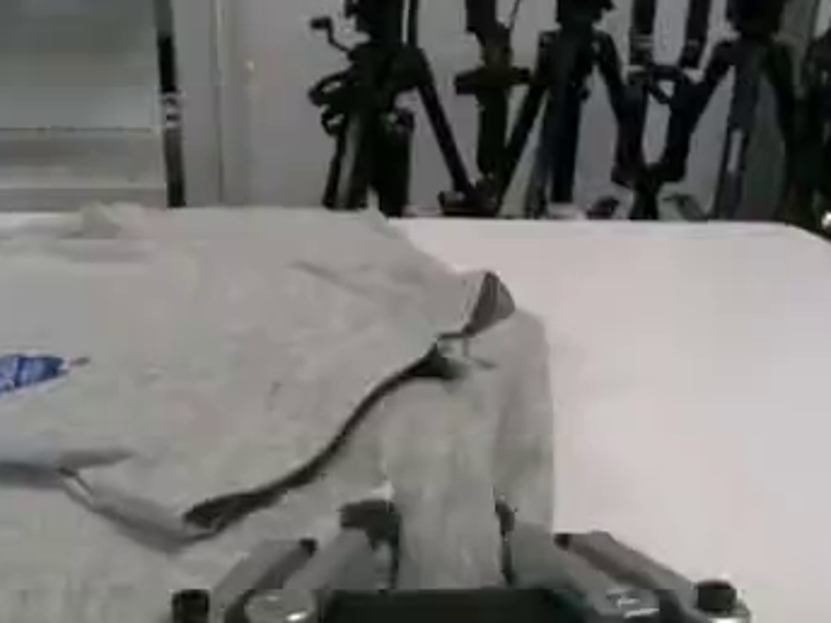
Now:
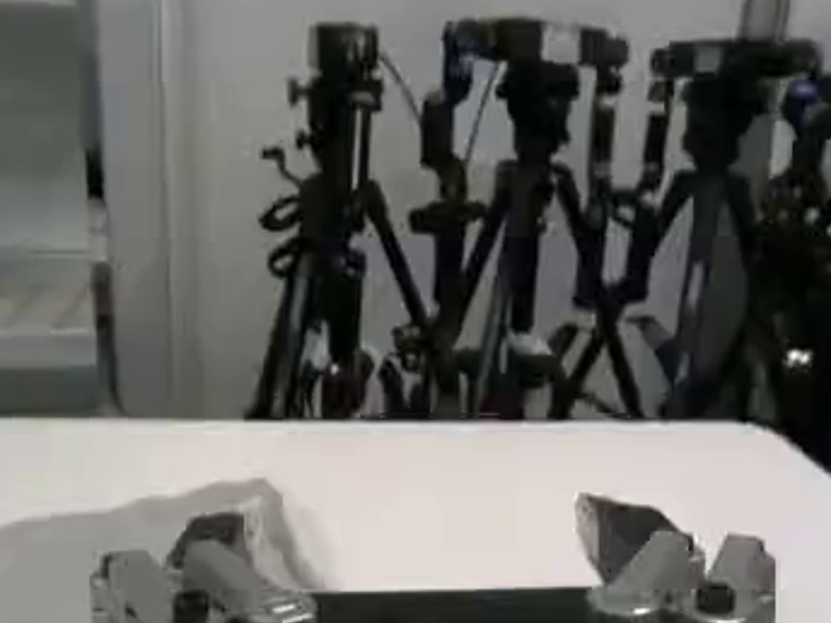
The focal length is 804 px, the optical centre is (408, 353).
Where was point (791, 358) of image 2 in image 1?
[826, 220]
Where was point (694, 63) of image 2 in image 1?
out of view
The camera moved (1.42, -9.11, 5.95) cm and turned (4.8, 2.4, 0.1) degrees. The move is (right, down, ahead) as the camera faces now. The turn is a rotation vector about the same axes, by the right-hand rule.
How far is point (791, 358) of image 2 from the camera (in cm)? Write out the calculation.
In image 1: (826, 220)
Lens distortion: small
Corrected for the turn = (826, 220) rotated by (-4.8, -2.4, -0.1) degrees = (780, 290)
Parallax in y = 290 − 358 = -68 px
Pixels from centre = 290 − 353 = -63 px
Depth = (focal length × move down − pixels from centre × move ahead) / parallax = (804 × (-9.11) − (-63) × 5.95) / (-68) = (-7324.44 − (-374.85)) / (-68) = -6949.59 / (-68) = 102.2 cm
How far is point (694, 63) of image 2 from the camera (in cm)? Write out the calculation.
In image 1: out of view, so can't triangulate
Estimated depth ≈ 108.7 cm
